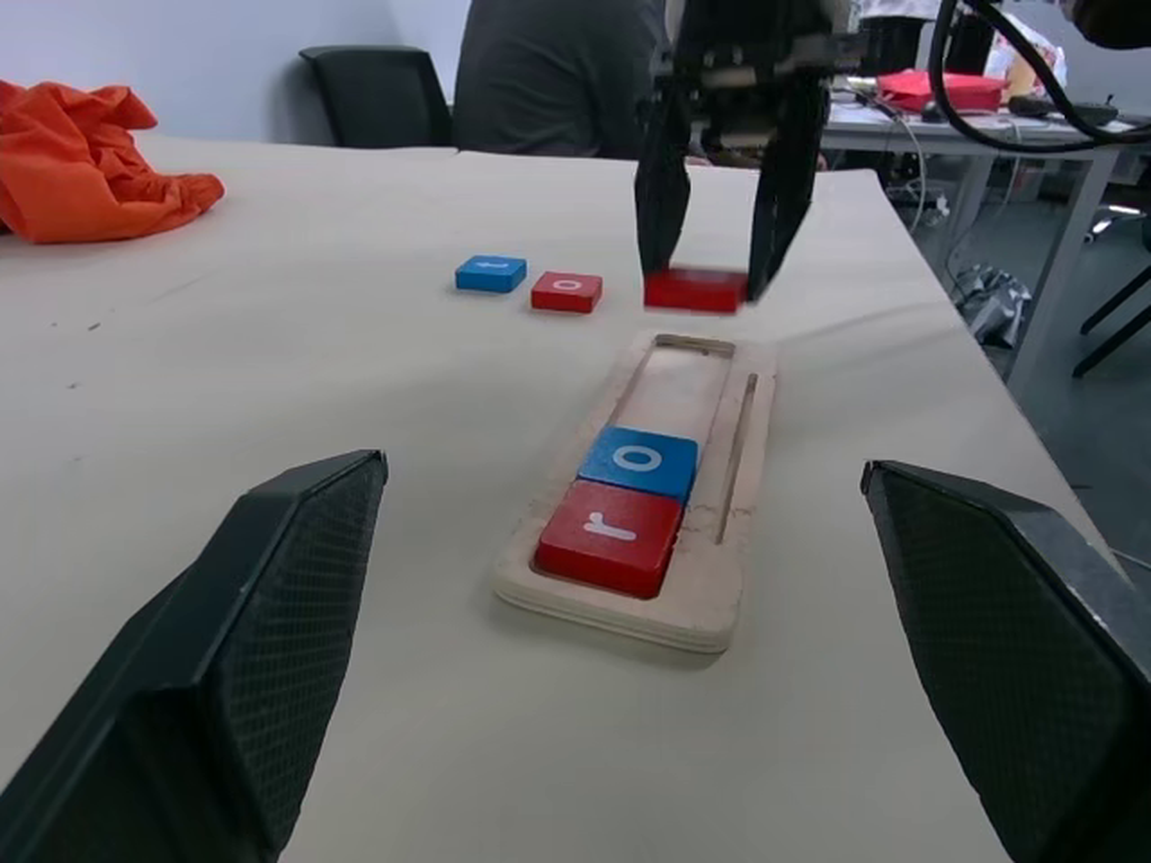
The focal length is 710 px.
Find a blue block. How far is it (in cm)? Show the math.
Position in the image: (490, 270)
Edges: (455, 274), (526, 274)
Span in the image = 526 − 455 = 71 px
Physical span ≈ 3.5 cm
Distance from the camera = focal length × physical span / span in the image = 710 × 3.5 / 71 = 35.0 cm
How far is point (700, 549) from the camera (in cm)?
17.2
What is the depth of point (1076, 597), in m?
0.063
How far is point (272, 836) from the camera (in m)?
0.066
